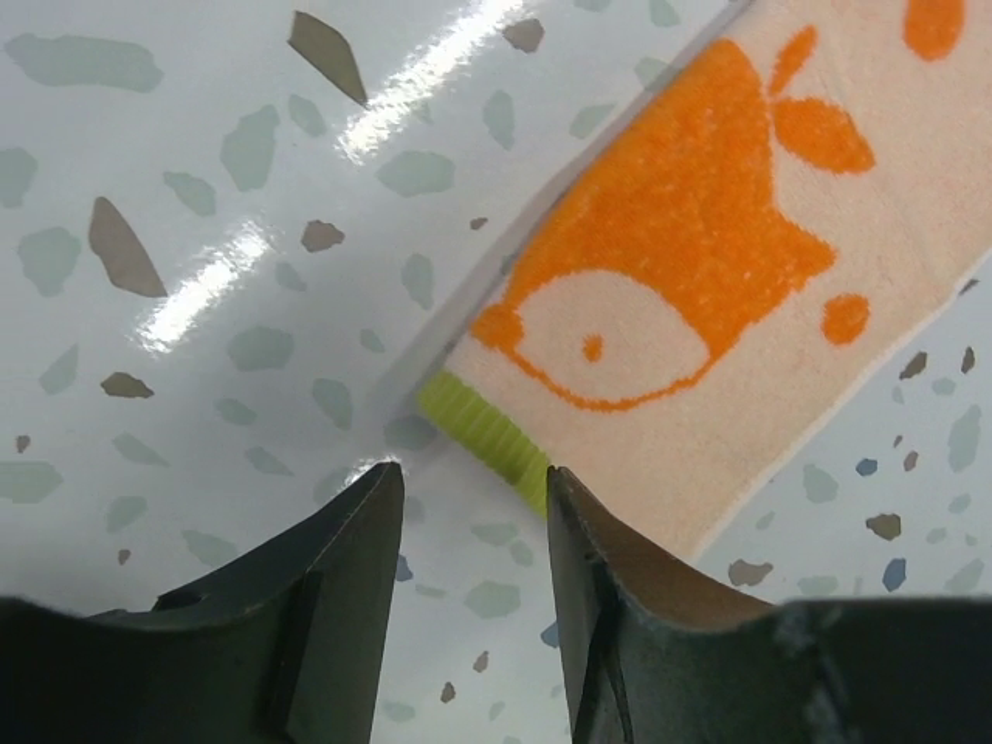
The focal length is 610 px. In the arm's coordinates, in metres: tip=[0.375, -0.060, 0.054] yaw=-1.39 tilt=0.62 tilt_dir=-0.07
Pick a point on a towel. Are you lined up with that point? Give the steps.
Towel: pixel (791, 210)
Where the gripper would land if lowered straight down: (463, 449)
Offset right in the picture ≈ 0.111 m
Offset up in the picture ≈ 0.066 m
Picture right, in the arm's axes = (cos(yaw), sin(yaw)) = (cos(-1.39), sin(-1.39)) = (0.180, -0.984)
Picture up, in the arm's axes = (-sin(yaw), cos(yaw)) = (0.984, 0.180)
Move = offset right * picture right + offset up * picture up = 0.111 * (0.180, -0.984) + 0.066 * (0.984, 0.180) = (0.085, -0.097) m
New position = tip + move = (0.375, -0.060) + (0.085, -0.097) = (0.460, -0.157) m
Length of the move = sqrt(0.085^2 + (-0.097)^2) = 0.129 m
Lined up (within 0.02 m)? 0.129 >= 0.02, so no
